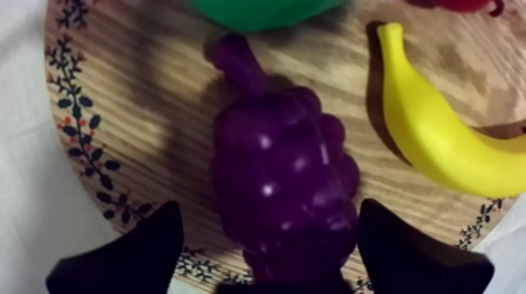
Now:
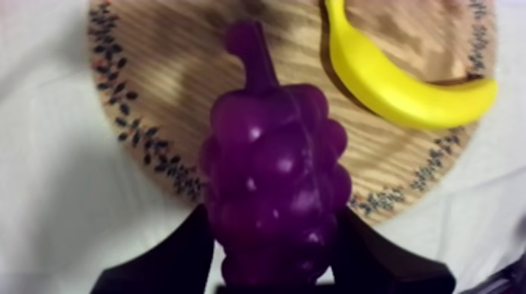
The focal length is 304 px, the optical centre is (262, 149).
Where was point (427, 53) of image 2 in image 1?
[490, 91]
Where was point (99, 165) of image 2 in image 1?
[88, 236]
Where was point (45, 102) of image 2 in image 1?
[14, 162]
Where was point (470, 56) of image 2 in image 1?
out of view
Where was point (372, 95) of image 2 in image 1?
[435, 167]
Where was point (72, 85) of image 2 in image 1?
[41, 144]
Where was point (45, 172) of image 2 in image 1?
[28, 237]
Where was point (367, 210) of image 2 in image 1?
hidden
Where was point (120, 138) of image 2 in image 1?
[106, 215]
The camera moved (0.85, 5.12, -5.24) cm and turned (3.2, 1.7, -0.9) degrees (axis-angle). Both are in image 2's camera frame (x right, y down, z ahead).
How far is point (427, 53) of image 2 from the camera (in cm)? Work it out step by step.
In image 1: (490, 91)
Lens distortion: too large to triangulate
Estimated depth ≈ 20.8 cm
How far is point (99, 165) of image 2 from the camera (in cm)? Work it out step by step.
In image 1: (88, 236)
Lens distortion: too large to triangulate
Estimated depth ≈ 21.1 cm
